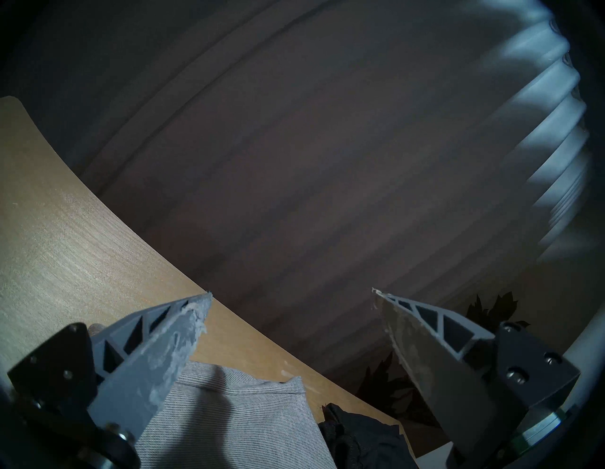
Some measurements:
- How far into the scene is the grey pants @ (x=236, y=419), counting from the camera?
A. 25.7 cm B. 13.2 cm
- B.
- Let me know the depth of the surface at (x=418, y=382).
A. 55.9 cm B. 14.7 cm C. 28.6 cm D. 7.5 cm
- D.
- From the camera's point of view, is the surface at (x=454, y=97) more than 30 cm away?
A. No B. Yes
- B.
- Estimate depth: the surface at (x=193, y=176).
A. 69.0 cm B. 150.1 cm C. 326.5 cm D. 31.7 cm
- A.
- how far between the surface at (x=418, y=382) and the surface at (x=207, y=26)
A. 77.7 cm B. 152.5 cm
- A.
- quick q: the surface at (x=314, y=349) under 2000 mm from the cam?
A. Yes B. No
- A.
